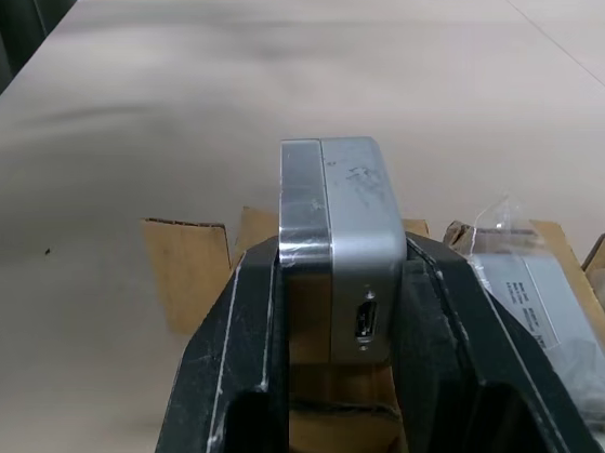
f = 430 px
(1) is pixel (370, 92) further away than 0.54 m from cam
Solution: No.
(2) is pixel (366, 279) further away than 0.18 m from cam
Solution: No.
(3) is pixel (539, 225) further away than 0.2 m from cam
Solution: No.
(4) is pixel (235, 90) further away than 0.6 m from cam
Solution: No.
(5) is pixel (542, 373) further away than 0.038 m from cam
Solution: Yes.
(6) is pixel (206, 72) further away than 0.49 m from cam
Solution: No.
